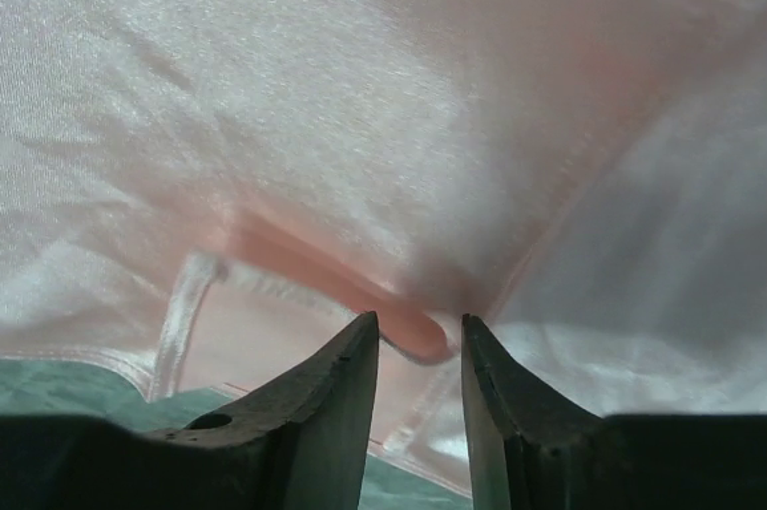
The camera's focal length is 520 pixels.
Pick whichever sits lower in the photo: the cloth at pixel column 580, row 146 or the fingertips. The fingertips.
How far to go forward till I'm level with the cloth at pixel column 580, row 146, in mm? 18 millimetres.
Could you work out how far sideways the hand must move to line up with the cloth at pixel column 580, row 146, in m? 0.039 metres to the right.
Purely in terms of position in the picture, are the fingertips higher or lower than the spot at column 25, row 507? Higher.
